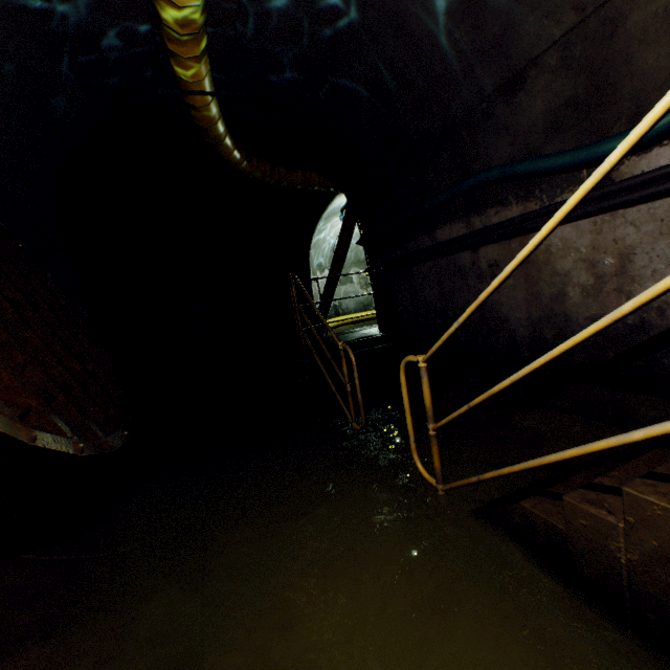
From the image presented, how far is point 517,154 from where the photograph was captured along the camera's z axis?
9.40 ft

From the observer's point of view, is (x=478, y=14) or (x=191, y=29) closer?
(x=478, y=14)

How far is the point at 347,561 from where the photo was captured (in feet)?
7.30

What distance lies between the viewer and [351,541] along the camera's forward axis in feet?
7.88

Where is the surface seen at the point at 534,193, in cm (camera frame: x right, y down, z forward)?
(168, -119, 282)

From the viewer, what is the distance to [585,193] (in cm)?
119

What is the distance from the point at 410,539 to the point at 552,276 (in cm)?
238

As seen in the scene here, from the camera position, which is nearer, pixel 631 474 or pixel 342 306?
pixel 631 474

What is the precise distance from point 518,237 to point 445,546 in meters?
2.61

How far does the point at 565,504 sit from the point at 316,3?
4.57 meters

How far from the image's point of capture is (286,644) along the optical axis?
1.75 metres

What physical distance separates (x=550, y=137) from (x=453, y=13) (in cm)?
133

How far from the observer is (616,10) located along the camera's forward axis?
6.67 ft

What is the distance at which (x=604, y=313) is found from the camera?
2521mm

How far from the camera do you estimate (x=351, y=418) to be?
155 inches

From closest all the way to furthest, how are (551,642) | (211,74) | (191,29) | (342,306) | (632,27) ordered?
(551,642), (632,27), (191,29), (211,74), (342,306)

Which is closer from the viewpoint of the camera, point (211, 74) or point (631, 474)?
point (631, 474)

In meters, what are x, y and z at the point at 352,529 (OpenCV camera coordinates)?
(0.13, 1.47, 2.53)

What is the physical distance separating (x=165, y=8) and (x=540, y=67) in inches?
115

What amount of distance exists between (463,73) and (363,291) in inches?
529

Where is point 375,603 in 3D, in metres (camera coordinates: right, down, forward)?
(0.23, 1.52, 1.89)

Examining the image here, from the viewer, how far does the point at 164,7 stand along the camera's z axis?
8.66 feet

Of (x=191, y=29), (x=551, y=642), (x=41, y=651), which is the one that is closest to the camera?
(x=551, y=642)
